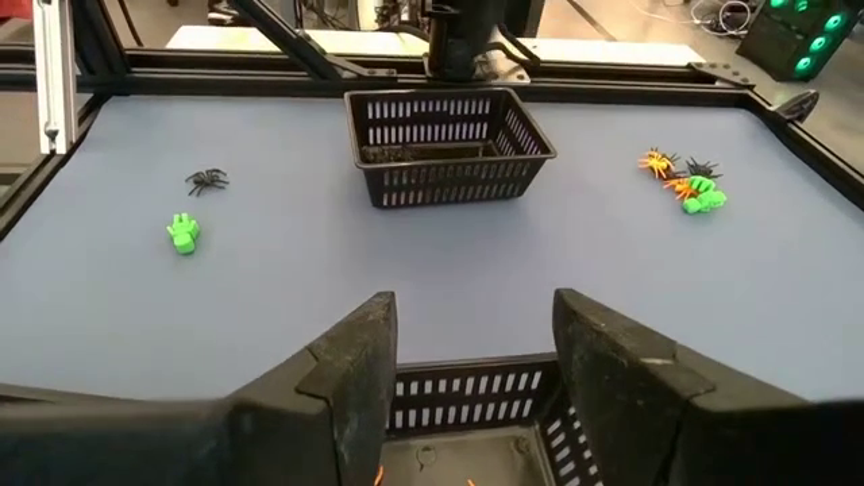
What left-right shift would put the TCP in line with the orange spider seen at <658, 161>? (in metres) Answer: Right by 0.211 metres.
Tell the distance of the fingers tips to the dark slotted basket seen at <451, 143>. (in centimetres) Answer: 33.5 centimetres.
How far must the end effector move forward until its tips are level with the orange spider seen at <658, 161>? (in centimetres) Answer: 33.4 centimetres.
